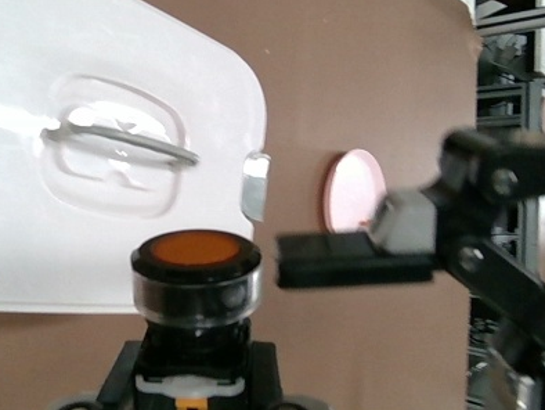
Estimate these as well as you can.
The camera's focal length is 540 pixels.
Prompt: Of the point at [86, 14] and the point at [465, 78], which lies nearer to the camera?
Response: The point at [86, 14]

Prompt: What is the true 3D distance from the point at [103, 195] to the point at [86, 14], in cm?
Response: 12.7 centimeters

Prompt: What's the extra depth of the point at [239, 226] beyond the point at [76, 177], in cm?
Response: 13.0 centimeters

Prompt: Measured from the camera, is the point at [210, 122] farther than the point at [103, 195]? Write 1 for yes and 0 for no.
Response: 1

Prompt: Give me the range from the camera to the point at [273, 214]. (in cm)
Response: 76.6 centimeters

Prompt: Distance between the point at [273, 214] and the point at [465, 78] please
(in cm)
Response: 79.9 centimeters

